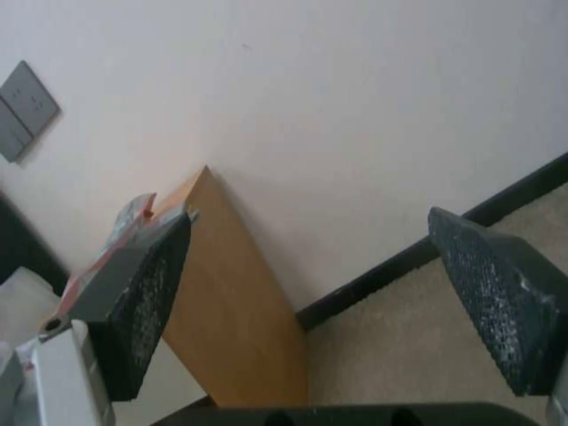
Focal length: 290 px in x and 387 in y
Operator: What's the z-distance of the point at [291, 358] from the camera?
[A] 1.064m
[B] 0.274m
[C] 0.677m
[D] 0.430m
Robot: [C] 0.677m
Operator: Tell me how far into the scene the point at [127, 19] sits, measured from the camera.
[A] 0.129m
[B] 0.265m
[C] 1.128m
[D] 0.547m
Robot: [D] 0.547m
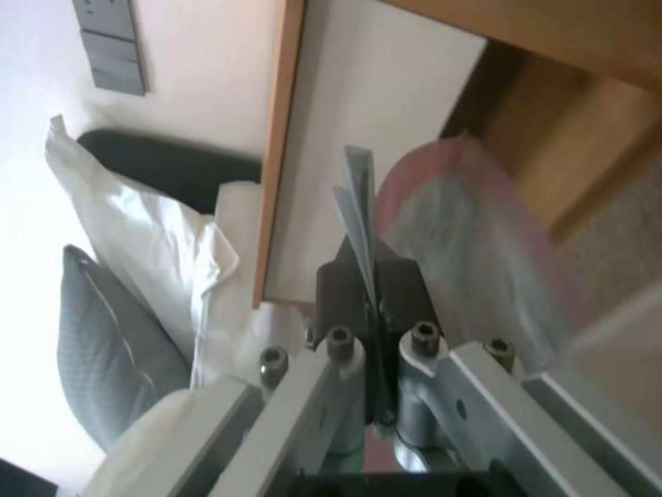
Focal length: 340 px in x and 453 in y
Operator: What's the z-distance of the point at [189, 54] from the camera?
[A] 2.062m
[B] 0.615m
[C] 1.127m
[D] 0.336m
Robot: [B] 0.615m
Operator: Tell me how far into the scene the point at [643, 30] sits, measured from the camera.
[A] 0.503m
[B] 0.347m
Robot: [B] 0.347m
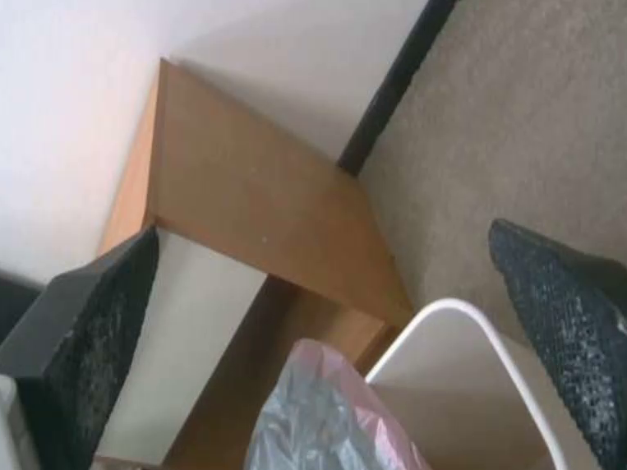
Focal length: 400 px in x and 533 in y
Operator: What's the z-distance of the point at [539, 79] from the camera?
[A] 1.215m
[B] 0.587m
Robot: [B] 0.587m
Operator: Tell me how far into the scene the point at [427, 325] sits, measured from the camera.
[A] 0.496m
[B] 0.303m
Robot: [B] 0.303m
